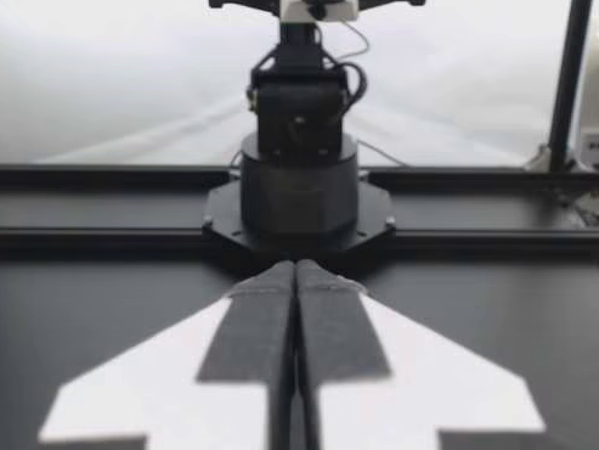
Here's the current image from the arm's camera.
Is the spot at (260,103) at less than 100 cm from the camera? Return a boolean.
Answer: true
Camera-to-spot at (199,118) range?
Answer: 110.7 cm
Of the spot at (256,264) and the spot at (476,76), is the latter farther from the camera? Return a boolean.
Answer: true
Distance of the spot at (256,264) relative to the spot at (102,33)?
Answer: 45.9 cm
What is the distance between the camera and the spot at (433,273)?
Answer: 74.1 cm
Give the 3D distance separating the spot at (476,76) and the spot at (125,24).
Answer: 46.8 cm
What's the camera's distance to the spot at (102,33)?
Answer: 102.3 cm
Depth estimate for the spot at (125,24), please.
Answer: 102.6 cm
